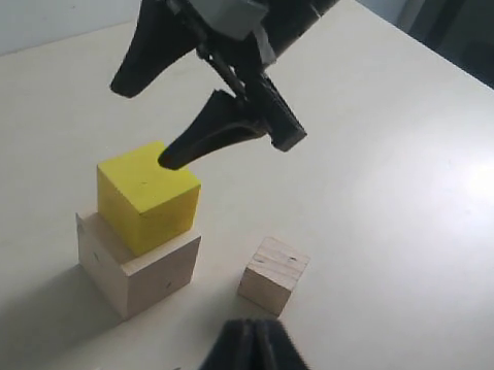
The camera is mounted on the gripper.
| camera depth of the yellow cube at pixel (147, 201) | 383mm |
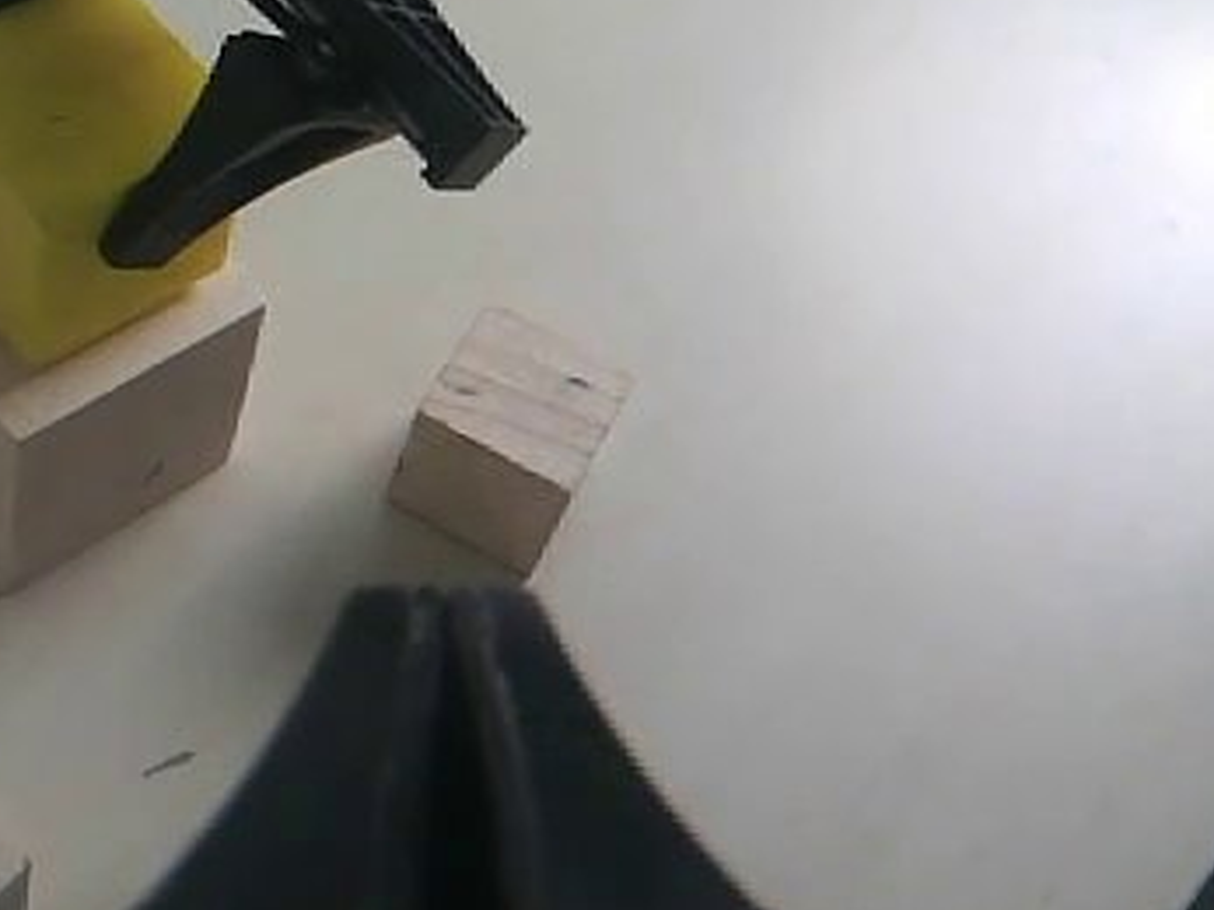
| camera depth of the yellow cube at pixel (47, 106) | 394mm |
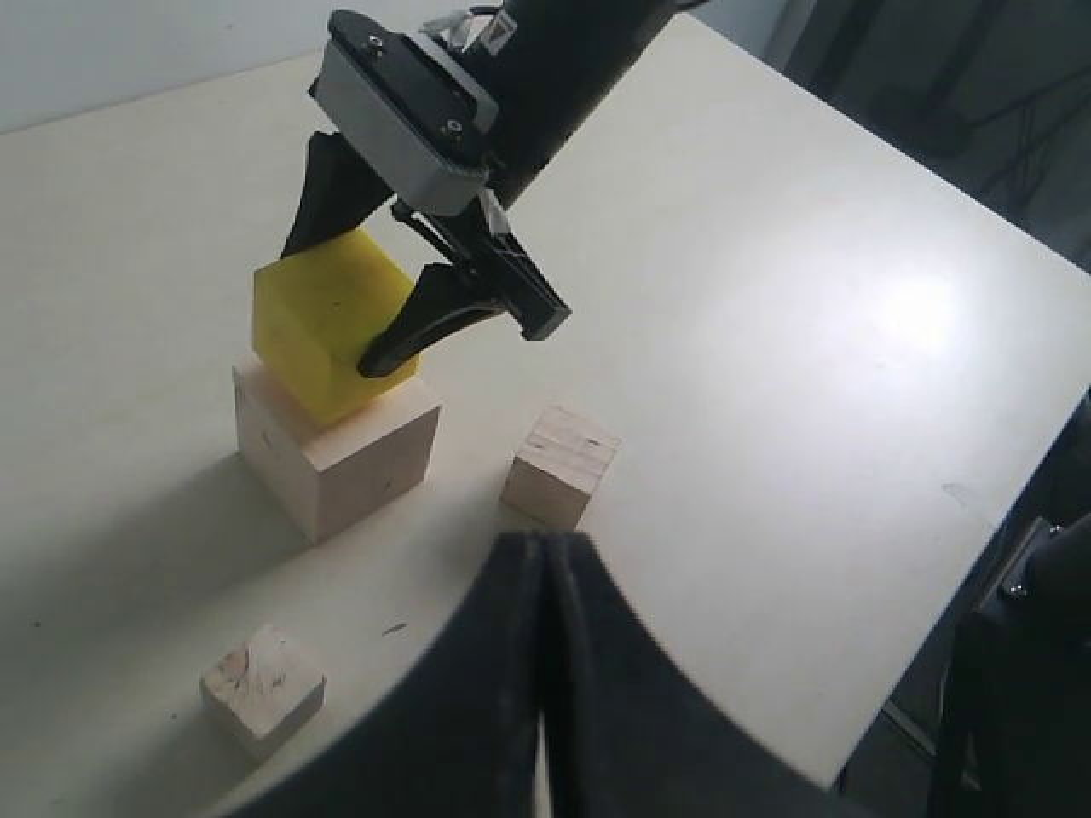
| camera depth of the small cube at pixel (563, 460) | 480mm |
